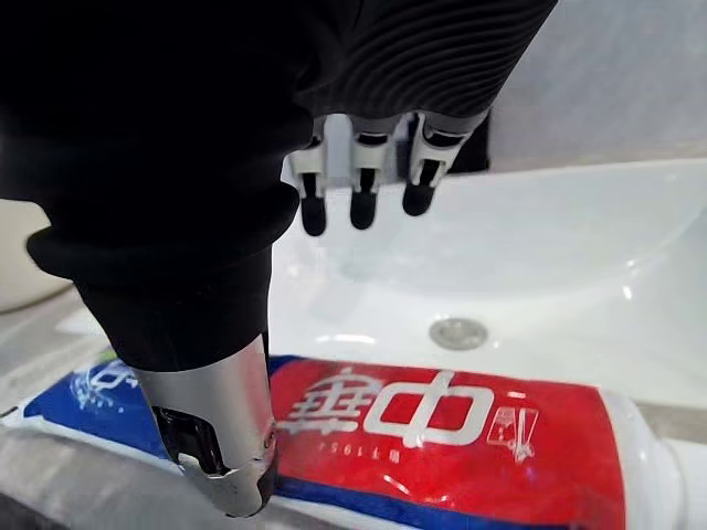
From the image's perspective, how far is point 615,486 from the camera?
0.277 feet

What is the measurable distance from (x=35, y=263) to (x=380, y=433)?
0.314ft

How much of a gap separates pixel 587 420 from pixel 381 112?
0.10m

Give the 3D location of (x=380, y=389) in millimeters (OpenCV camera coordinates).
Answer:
(14, 41, 123)

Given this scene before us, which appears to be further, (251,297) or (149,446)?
(149,446)

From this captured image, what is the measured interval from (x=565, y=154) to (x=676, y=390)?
292mm

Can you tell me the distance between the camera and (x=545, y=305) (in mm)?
328

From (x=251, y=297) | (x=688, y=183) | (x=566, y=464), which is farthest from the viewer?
(x=688, y=183)

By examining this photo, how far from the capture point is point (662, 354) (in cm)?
21.5

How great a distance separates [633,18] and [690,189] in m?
0.19

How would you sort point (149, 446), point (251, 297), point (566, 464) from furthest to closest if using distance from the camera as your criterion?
point (149, 446), point (566, 464), point (251, 297)

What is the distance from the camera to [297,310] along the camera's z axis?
0.38m

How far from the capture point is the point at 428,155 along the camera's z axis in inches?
5.23

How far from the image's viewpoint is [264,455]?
0.09 metres

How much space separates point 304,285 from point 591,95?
1.264 feet

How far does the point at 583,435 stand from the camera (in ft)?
0.30

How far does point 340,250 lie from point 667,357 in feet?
1.02

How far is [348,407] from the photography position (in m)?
0.12

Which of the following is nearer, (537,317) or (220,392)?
(220,392)

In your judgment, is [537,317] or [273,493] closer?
[273,493]

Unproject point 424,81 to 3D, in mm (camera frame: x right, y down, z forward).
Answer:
(17, -41, 67)

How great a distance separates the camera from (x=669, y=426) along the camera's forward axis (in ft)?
0.52

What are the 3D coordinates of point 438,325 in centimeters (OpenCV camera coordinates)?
(10.4, 5.0, 36.1)
